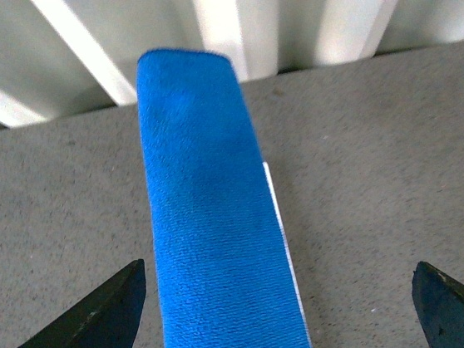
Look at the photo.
Operator: Is the blue towel located at (235,335) at a distance of less than 200 mm from the tips of the gripper fingers?
Robot: Yes
